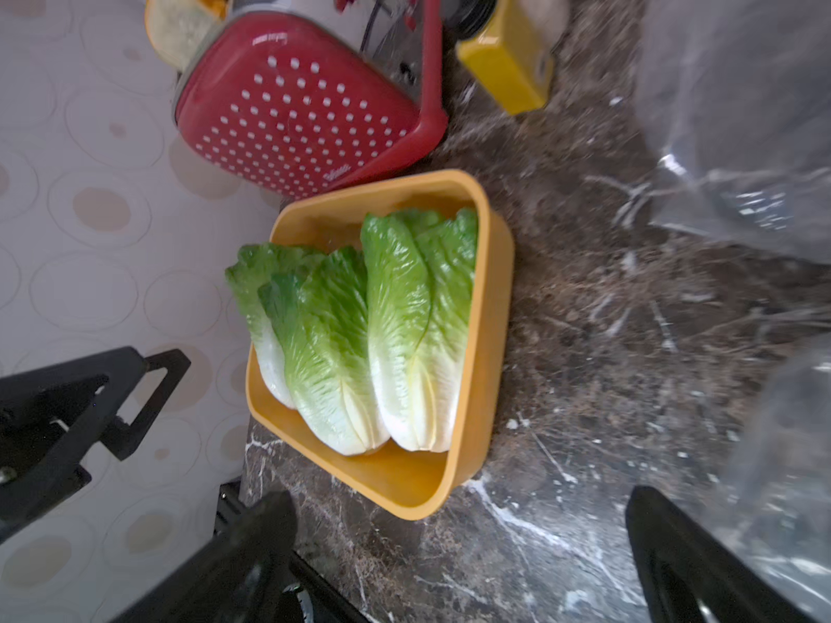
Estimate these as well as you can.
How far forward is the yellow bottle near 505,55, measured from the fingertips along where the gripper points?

10 in

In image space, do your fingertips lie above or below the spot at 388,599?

above

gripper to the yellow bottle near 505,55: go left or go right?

right

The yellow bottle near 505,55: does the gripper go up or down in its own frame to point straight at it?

up

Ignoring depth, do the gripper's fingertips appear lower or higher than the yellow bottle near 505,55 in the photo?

lower

